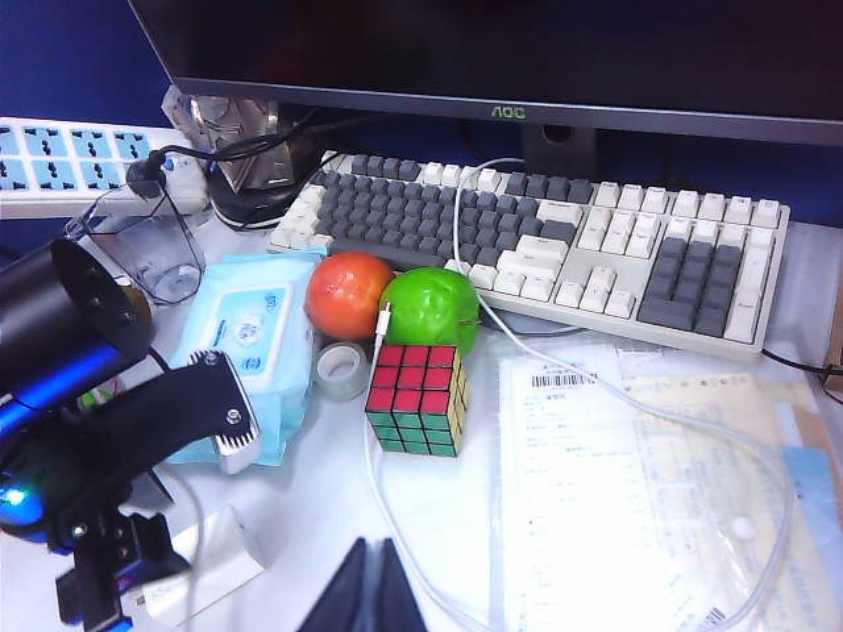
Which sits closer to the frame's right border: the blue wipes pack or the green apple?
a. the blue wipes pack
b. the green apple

b

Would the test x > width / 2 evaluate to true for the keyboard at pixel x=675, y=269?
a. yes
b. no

a

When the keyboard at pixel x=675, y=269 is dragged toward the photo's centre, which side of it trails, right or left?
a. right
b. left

a

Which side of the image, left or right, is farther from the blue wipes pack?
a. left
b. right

b

